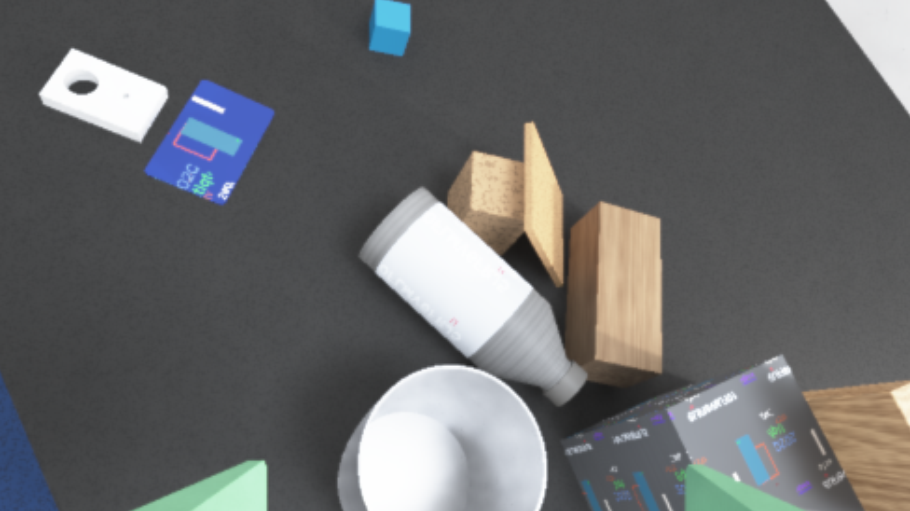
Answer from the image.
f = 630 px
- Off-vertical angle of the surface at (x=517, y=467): 1 degree
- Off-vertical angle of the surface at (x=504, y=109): 90 degrees
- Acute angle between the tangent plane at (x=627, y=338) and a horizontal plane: 0 degrees
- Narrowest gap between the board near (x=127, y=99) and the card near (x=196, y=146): 1.2 centimeters
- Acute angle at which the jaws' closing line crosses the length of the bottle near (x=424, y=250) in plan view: 39 degrees
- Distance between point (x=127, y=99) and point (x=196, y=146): 5.0 centimeters
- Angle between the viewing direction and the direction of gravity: 30 degrees
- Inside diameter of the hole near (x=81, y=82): 2.0 centimeters
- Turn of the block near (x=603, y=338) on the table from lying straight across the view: 83 degrees
